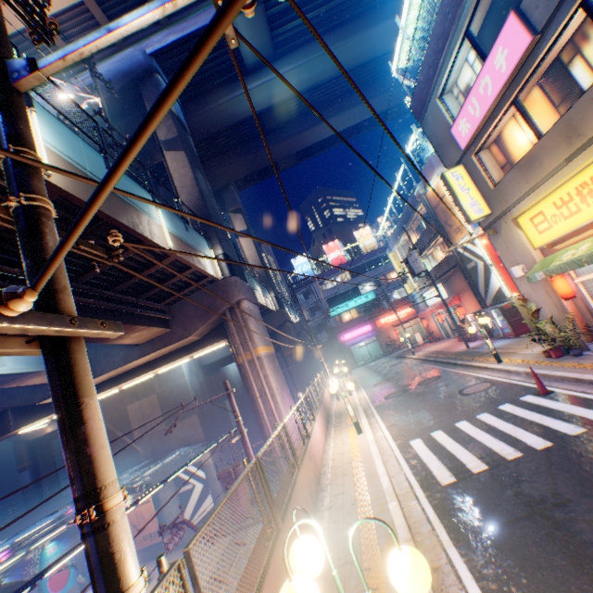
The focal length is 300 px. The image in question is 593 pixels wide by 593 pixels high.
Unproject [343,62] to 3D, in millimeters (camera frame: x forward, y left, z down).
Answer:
(24156, -3812, -19061)

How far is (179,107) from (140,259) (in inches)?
651

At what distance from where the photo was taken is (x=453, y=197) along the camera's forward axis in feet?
41.7

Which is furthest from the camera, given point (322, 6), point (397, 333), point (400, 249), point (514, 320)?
point (397, 333)

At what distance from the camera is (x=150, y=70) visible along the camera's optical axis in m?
19.6

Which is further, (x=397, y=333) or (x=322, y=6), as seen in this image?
(x=397, y=333)

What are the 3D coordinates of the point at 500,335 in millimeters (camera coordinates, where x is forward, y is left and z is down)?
(18875, -13006, 2507)

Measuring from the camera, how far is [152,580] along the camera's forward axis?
20266 millimetres

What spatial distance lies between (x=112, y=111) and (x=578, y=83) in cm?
2454

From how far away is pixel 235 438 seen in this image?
10055mm

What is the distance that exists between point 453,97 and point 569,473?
44.6 ft

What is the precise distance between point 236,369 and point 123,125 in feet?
92.8

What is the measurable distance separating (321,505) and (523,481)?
14.7 ft

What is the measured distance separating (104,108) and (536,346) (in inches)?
866

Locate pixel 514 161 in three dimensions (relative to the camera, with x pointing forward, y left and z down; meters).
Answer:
(10.80, -7.95, -4.91)

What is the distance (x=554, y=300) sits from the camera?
430 inches

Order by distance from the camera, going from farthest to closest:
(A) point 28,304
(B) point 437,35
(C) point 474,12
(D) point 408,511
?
(B) point 437,35 → (C) point 474,12 → (D) point 408,511 → (A) point 28,304

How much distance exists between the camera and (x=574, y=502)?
4727mm

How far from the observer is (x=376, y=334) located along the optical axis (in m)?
45.6

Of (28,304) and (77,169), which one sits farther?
(77,169)

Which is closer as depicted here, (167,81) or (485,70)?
(485,70)

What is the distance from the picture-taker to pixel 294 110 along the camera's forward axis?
28.8 m

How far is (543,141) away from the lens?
28.7ft
